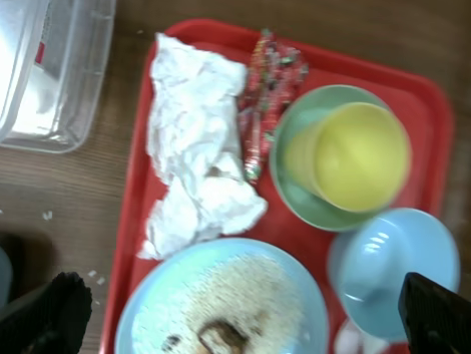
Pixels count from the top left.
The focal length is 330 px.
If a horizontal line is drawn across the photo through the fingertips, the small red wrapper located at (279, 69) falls above it.
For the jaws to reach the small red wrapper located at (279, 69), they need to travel 3.0 centimeters to the right, 2.9 centimeters up and 22.9 centimeters forward.
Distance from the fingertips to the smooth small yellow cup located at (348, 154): 17.3 centimeters.
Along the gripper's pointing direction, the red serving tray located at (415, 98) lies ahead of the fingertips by 26.4 centimeters.
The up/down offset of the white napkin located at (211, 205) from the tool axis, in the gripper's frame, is 6.8 centimeters down.
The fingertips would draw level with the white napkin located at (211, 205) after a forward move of 15.9 centimeters.
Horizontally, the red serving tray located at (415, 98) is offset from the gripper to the right.
